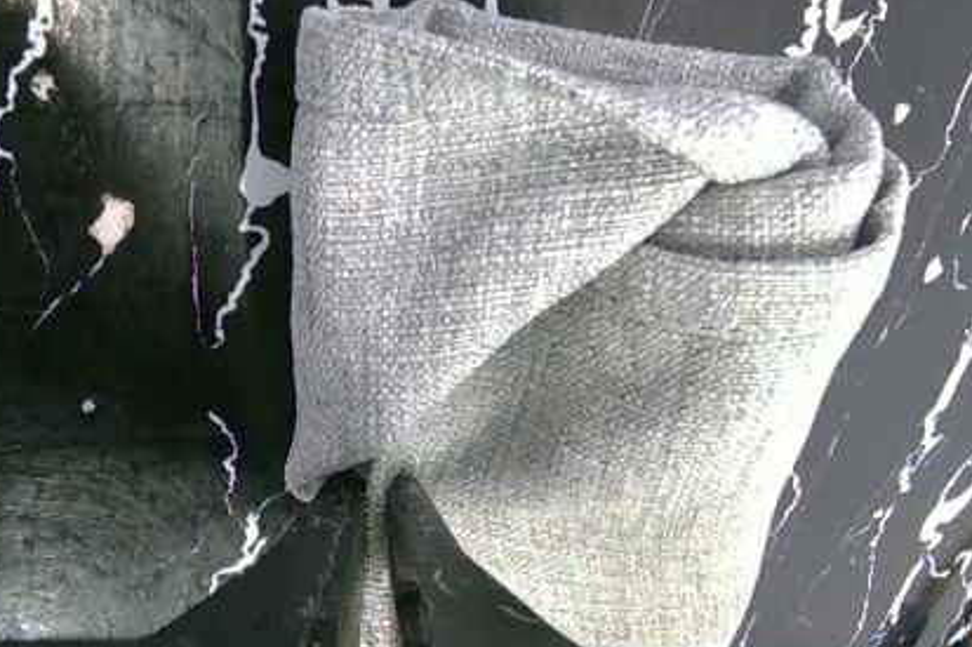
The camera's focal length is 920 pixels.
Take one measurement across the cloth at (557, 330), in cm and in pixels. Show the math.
Physical size ≈ 7.9 cm
Edges: (293, 287), (829, 376)
Size in the image = √((829 - 293)² + (376 - 287)²) = 543 px
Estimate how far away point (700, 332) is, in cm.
12.8
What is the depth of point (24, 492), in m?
0.13
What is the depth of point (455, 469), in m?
0.14
